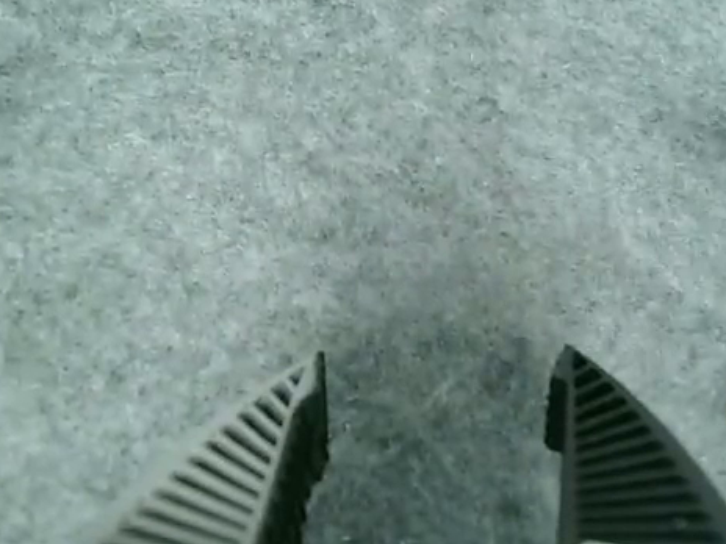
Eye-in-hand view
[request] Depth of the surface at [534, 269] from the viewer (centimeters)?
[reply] 17.9
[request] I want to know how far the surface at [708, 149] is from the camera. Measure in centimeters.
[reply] 20.1
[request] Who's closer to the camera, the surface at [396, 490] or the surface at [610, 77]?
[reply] surface at [396, 490]
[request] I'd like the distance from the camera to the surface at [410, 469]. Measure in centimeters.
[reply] 16.2
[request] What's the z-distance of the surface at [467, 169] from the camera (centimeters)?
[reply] 18.0
